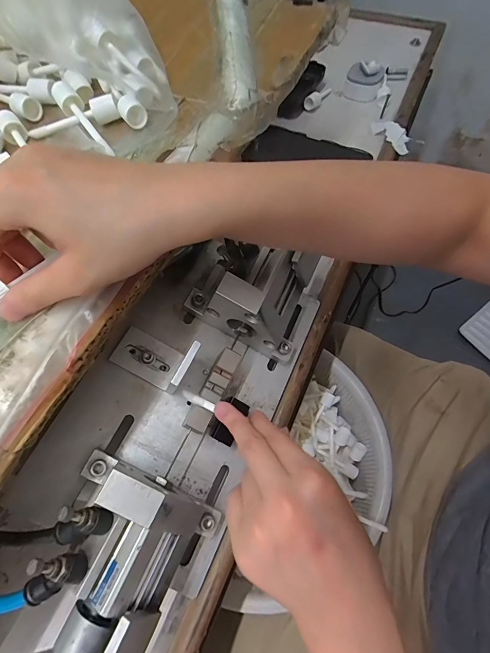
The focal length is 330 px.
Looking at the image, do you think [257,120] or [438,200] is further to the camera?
[257,120]

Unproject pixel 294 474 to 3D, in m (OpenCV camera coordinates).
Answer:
(0.027, 0.082, 0.182)

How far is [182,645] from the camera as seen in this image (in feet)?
0.779

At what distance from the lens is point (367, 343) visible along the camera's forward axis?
57.6 centimetres

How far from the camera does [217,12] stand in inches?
12.83

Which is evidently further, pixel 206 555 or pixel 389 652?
pixel 206 555

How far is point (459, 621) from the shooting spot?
0.962 feet

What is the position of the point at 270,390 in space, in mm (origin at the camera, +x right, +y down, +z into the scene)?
(23, 60, 308)

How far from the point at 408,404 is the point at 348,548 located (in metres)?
0.329

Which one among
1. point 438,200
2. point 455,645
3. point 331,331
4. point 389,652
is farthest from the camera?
point 331,331

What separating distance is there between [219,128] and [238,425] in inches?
8.70

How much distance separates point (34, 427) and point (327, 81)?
64.7cm

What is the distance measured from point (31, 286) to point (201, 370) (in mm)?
158

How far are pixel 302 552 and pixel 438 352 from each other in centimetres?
114.7

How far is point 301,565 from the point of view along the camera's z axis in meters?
0.170

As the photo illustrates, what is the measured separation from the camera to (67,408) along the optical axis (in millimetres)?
252

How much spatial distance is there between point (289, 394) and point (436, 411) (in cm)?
23.5

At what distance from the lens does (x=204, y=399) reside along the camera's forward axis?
0.256m

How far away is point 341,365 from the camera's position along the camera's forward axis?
0.513 meters

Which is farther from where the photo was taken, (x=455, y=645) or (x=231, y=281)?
(x=455, y=645)

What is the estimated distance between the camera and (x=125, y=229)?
15.6cm

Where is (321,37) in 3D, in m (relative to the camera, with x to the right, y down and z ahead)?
(0.073, -0.278, 0.327)

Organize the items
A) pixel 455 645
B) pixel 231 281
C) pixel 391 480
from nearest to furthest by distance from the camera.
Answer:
pixel 231 281 → pixel 455 645 → pixel 391 480
